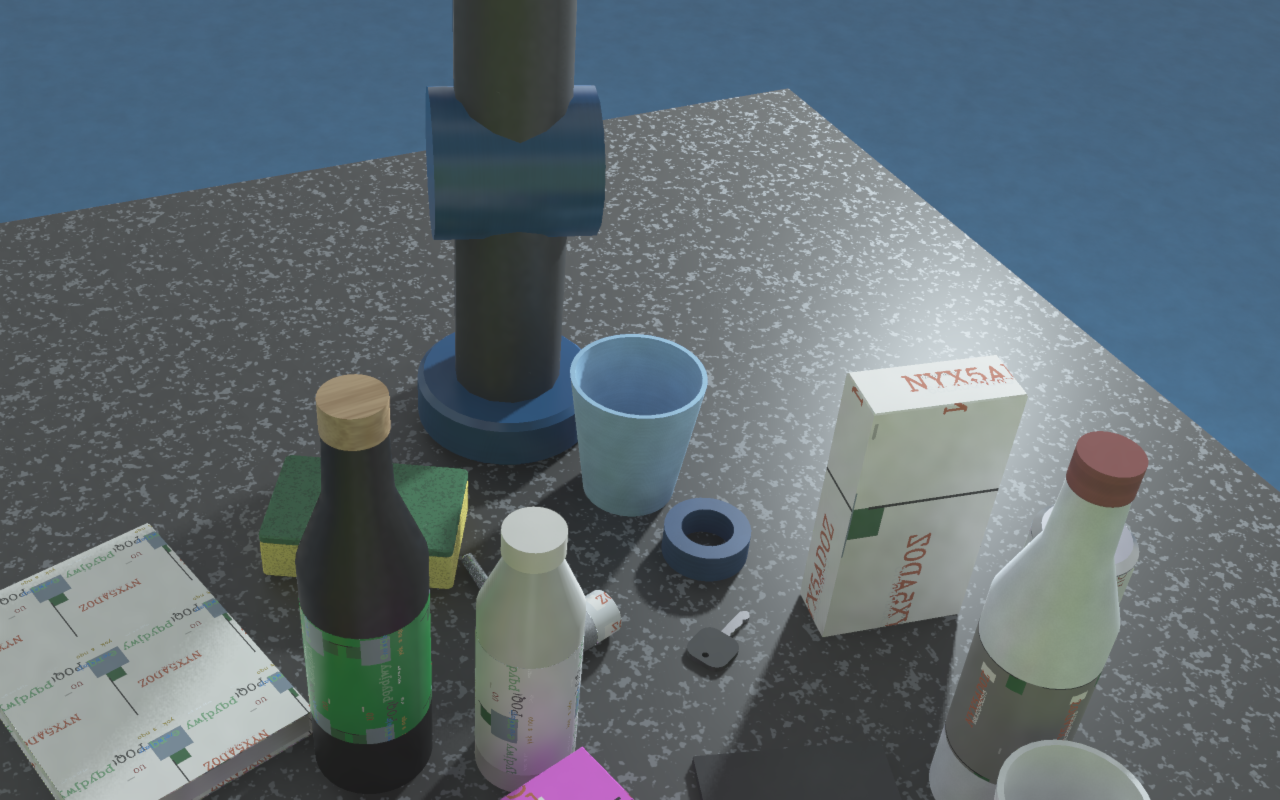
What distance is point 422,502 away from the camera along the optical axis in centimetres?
82.8

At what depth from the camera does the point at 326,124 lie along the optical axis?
9.736 ft

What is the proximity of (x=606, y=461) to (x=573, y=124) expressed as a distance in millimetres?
200

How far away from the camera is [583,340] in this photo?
1.02m

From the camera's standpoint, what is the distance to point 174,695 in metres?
0.72

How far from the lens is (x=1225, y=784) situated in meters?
0.75

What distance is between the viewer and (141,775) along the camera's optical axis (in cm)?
68.5

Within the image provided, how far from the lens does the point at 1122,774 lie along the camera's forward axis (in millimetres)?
643

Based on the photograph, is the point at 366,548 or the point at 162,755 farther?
the point at 162,755

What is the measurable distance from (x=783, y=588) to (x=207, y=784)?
341mm

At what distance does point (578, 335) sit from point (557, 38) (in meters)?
0.30

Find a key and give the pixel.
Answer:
[716,645]

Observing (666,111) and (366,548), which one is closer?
(366,548)

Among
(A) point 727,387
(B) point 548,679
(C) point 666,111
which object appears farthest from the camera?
(C) point 666,111

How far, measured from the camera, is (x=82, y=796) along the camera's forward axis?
0.67 m

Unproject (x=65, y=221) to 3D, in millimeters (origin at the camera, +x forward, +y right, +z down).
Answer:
(1088, -442, -137)

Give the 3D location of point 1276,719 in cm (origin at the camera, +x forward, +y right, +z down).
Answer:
(79.2, 35.6, 17.9)

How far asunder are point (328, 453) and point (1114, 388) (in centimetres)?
64.3
